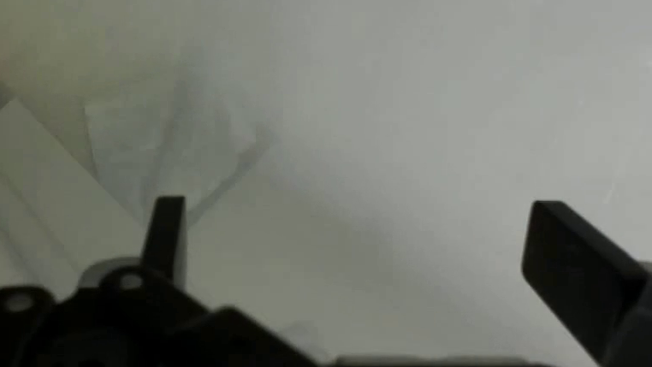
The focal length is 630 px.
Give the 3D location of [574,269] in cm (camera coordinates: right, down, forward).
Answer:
(5.4, 1.9, 14.7)

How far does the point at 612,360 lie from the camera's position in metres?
0.10

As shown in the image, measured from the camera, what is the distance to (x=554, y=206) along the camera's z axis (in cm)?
15.7

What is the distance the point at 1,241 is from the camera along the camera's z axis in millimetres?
1114

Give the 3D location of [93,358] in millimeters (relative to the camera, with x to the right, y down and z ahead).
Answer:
(-42, 31, 111)

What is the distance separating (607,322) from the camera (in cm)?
13.8

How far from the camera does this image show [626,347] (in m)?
0.10

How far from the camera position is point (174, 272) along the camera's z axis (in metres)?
0.13

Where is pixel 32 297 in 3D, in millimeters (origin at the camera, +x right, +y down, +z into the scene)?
(-51, 20, 104)

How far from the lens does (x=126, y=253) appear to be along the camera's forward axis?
2.995 feet

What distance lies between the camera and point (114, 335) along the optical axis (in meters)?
0.11

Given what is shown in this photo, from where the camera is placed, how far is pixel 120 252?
0.92 m
